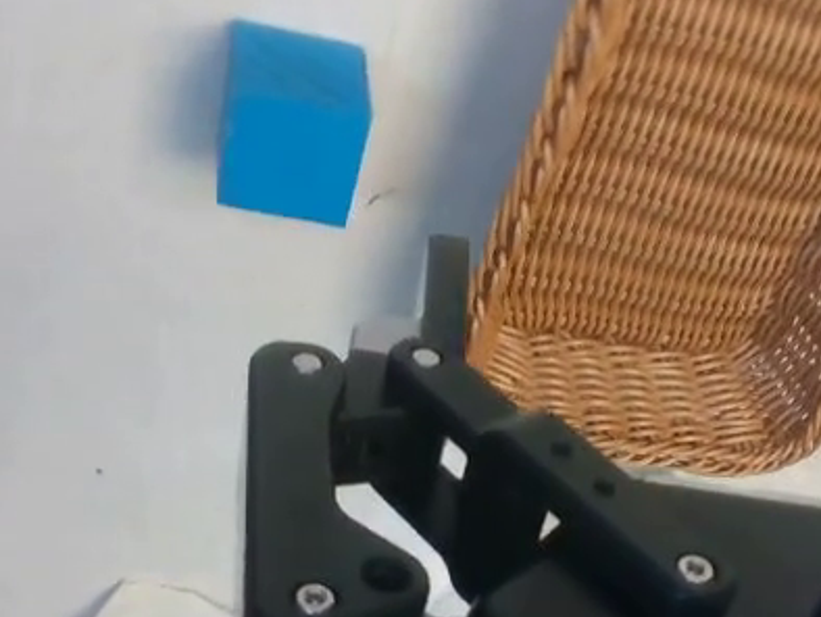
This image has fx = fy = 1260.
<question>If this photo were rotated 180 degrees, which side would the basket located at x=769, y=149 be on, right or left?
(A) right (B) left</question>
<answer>B</answer>
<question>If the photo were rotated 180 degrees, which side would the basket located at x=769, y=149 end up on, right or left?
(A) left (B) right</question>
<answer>A</answer>
